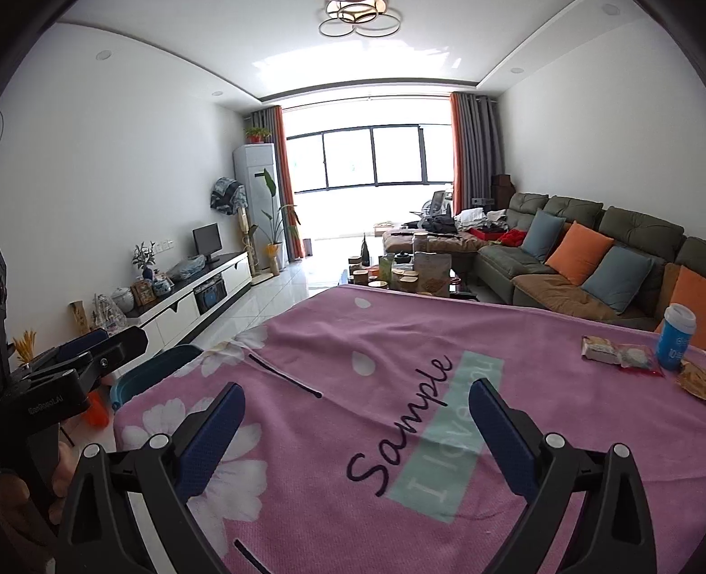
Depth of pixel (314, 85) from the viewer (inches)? 111.3 in
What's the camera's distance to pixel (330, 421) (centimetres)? 20.9 cm
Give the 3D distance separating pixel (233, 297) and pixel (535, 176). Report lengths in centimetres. 345.4 cm
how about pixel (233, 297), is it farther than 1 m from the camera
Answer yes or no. yes
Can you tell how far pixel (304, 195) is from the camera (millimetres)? 4846 mm
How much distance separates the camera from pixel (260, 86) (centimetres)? 254.5 cm
